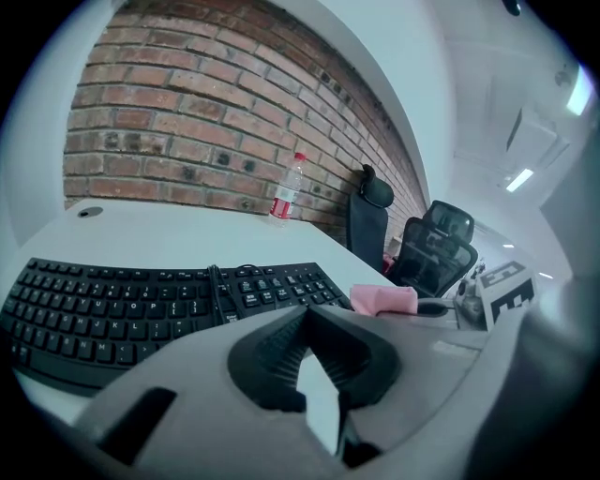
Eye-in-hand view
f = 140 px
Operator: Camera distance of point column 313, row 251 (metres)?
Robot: roughly 0.363 m
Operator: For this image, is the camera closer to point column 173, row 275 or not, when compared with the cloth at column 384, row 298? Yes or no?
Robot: yes
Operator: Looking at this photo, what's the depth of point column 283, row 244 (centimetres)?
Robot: roughly 34.2 cm
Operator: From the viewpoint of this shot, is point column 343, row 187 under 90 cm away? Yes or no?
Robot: yes
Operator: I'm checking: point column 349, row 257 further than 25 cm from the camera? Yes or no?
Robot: yes
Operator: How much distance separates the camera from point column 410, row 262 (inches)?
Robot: roughly 35.4 in
